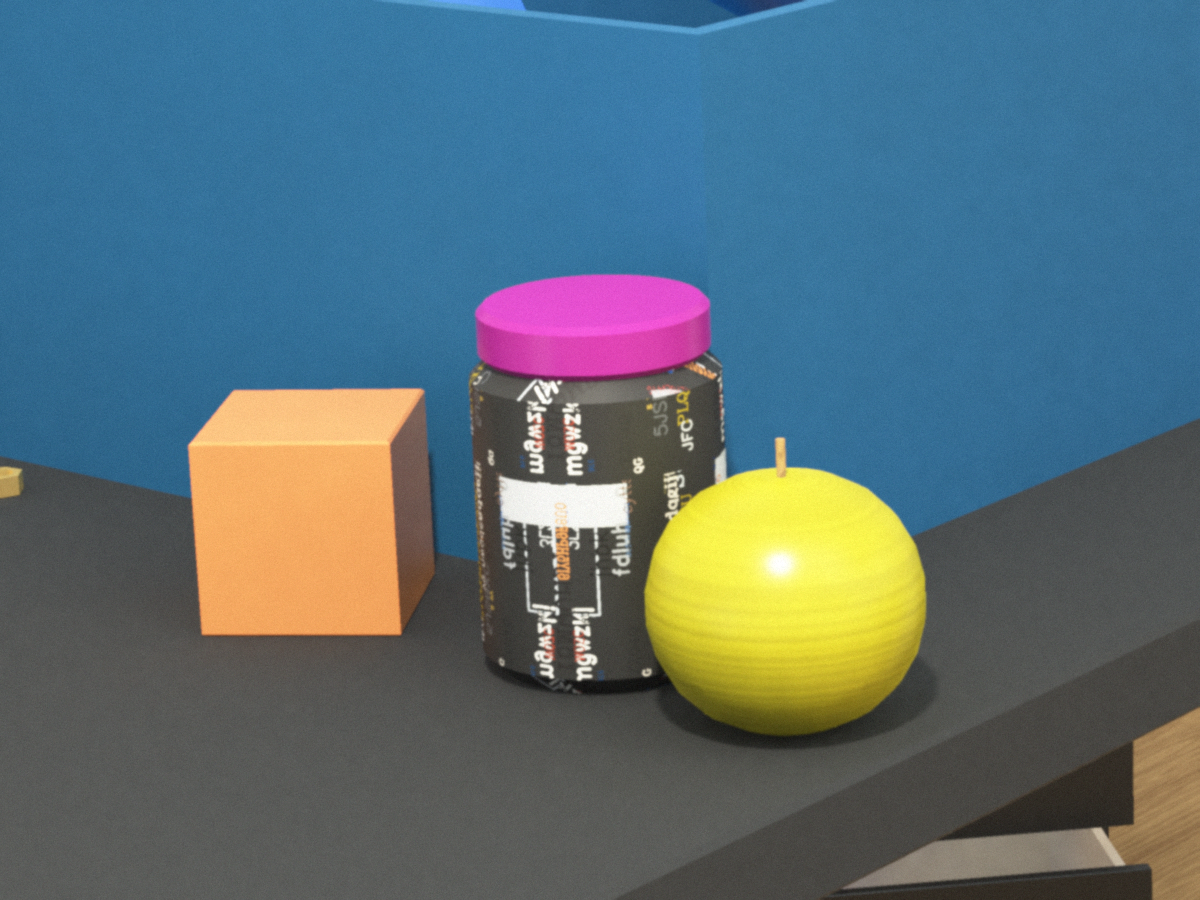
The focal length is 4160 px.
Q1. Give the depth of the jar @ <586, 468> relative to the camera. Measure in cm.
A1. 111.9 centimetres

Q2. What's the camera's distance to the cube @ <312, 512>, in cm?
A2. 119.1 centimetres

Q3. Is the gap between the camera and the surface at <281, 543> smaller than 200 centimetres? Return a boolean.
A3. true

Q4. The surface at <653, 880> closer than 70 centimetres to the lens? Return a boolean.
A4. false

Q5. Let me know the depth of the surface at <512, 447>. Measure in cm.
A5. 112.6 centimetres

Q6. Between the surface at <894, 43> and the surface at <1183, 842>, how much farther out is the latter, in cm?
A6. 231.3 centimetres

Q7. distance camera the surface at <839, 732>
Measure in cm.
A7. 110.4 centimetres

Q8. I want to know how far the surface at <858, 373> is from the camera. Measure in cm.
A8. 123.9 centimetres

